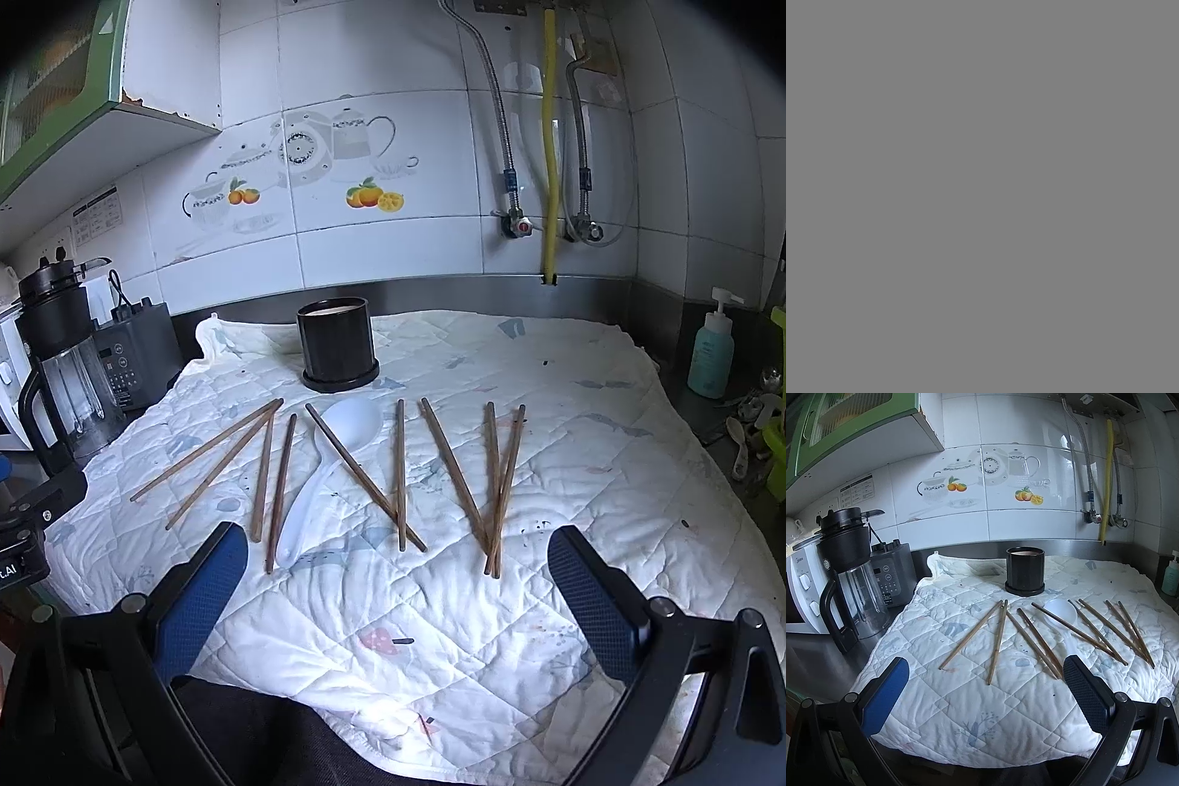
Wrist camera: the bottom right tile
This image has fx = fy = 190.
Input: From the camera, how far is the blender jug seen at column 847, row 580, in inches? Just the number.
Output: 13.1
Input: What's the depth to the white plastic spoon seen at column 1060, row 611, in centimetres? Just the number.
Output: 37.8
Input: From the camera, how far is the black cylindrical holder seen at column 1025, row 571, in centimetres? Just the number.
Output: 46.1
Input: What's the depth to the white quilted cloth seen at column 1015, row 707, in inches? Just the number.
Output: 8.0
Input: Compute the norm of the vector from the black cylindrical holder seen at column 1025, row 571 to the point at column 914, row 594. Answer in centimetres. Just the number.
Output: 33.7
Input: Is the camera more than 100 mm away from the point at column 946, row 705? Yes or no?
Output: yes
